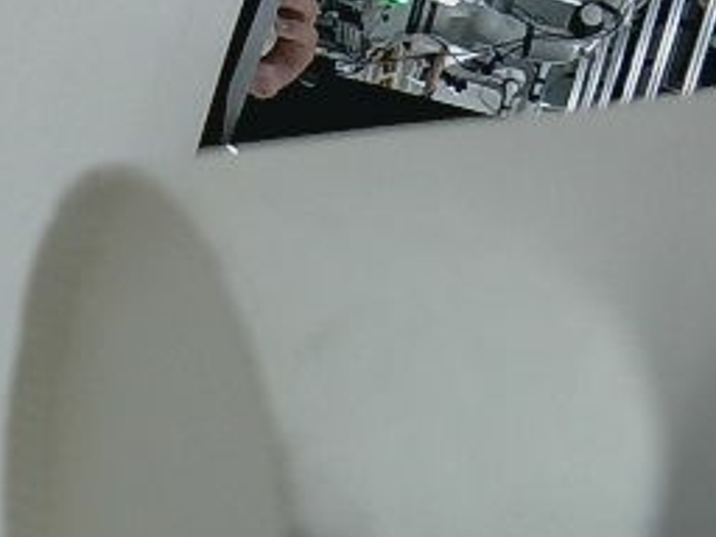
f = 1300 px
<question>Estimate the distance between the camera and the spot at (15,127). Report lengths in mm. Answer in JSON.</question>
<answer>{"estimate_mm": 288}</answer>
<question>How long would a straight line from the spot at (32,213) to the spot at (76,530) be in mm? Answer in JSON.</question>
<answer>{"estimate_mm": 206}</answer>
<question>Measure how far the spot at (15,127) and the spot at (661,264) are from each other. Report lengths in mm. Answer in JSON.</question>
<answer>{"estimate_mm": 200}</answer>
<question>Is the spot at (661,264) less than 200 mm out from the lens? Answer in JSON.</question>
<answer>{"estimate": true}</answer>
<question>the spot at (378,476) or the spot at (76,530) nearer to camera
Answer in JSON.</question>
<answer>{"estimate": "spot at (378,476)"}</answer>
